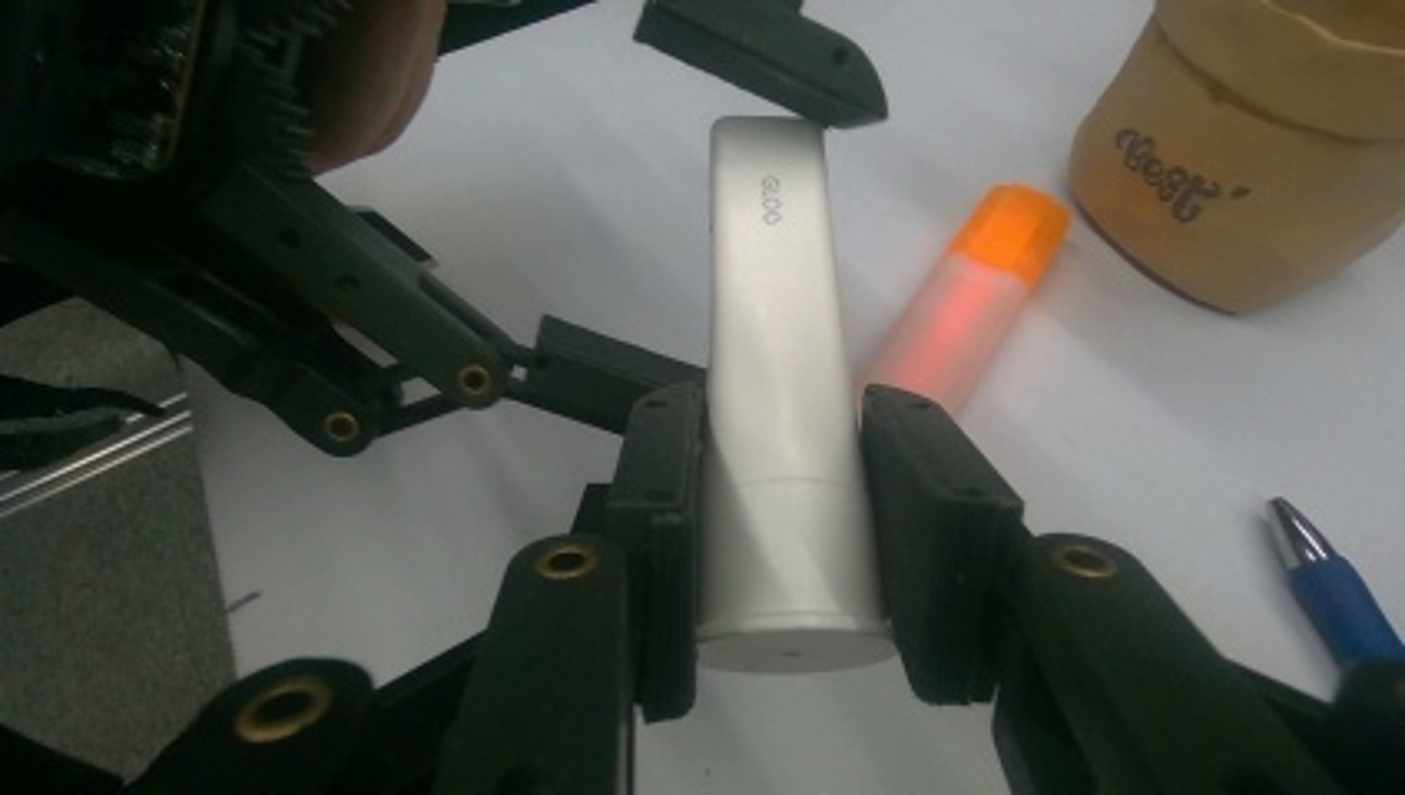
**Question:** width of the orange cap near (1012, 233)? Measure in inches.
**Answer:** Somewhere near 1.0 inches.

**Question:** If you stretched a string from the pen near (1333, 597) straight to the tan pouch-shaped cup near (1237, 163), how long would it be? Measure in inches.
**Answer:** About 4.0 inches.

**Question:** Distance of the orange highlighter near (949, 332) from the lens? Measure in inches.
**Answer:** About 7.5 inches from the camera.

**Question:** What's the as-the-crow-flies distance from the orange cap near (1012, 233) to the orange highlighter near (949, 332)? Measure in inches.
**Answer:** They're about 1.6 inches apart.

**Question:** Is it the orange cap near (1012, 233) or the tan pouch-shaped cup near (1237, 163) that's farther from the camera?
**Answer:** Looks like the orange cap.

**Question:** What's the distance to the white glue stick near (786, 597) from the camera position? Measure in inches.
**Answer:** 2.8 inches from the camera.

